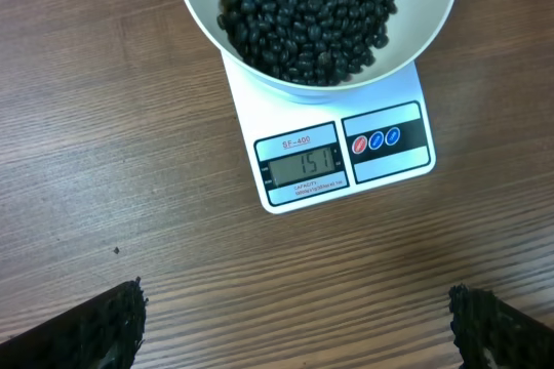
Operator: What forward advance puts the fingertips level with the scale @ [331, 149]? Roughly is fine. Write numbers in words.
Robot: Nineteen centimetres
Operator: how far do I still have to push forward to be even with the display
Roughly is fine. Write numbers in words.
Robot: Eighteen centimetres
Operator: How far is the white bowl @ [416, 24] beyond where the jaws currently end, along the gripper axis? Roughly is fine. Write numbers in words.
Robot: Seventeen centimetres
Operator: what correction lines the end effector up with the white bowl? horizontal and vertical
Roughly is fine. Write numbers in words.
Robot: Right seven centimetres, up seven centimetres
Operator: The scale, relative to the gripper: left side or right side?
Robot: Right
